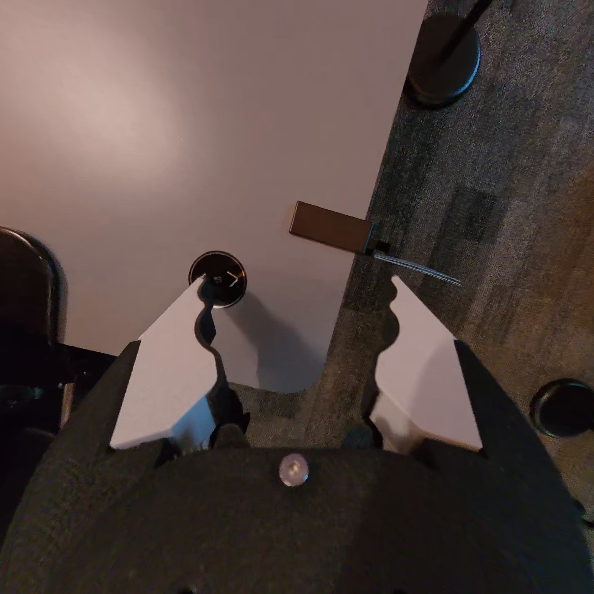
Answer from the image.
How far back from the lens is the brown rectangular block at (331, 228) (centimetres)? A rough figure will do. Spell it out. fourteen centimetres
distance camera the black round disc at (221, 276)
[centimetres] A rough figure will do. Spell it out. fifteen centimetres
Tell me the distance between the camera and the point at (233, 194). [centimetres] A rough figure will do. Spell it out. fourteen centimetres
